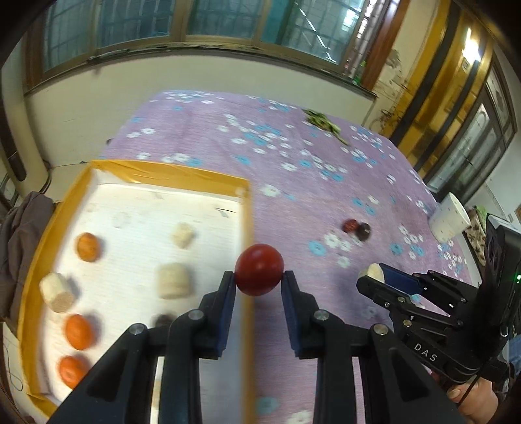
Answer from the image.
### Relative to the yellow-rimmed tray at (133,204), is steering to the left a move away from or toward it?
Toward.

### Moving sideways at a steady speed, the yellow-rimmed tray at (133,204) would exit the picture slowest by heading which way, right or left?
Right.

